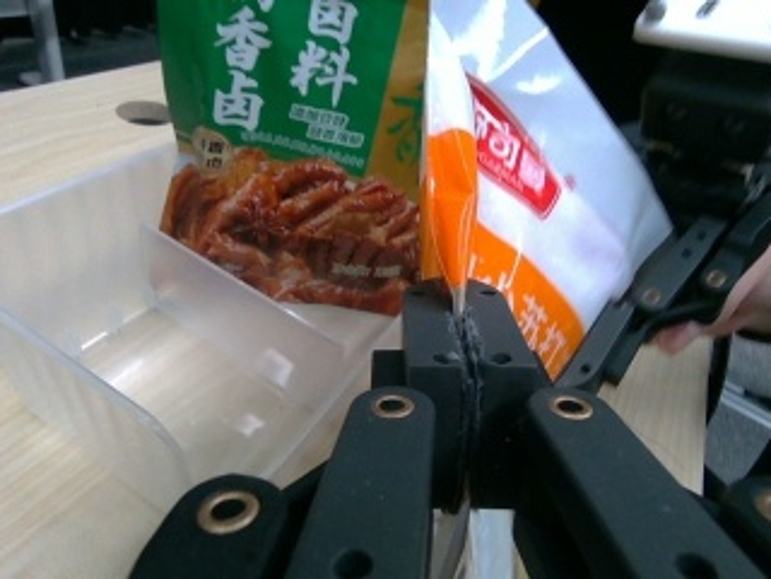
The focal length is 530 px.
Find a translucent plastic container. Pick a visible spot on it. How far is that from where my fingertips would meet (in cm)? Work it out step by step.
Where the fingertips would meet: at (447, 324), depth: about 11.4 cm
Translucent plastic container: at (191, 375), depth: about 27.8 cm
Ahead = object depth - fingertip depth = 27.8 - 11.4 = 16.4 cm
Right of the fingertips: about -12.2 cm
Down from the fingertips: about 3.8 cm
Distance = sqrt(ahead^2 + right^2 + down^2) = sqrt(16.4^2 + (-12.2)^2 + 3.8^2) = 20.8 cm
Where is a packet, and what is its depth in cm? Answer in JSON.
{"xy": [295, 73], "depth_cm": 23.7}
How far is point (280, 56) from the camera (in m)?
0.232
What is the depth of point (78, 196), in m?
0.232
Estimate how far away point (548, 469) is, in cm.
6.5
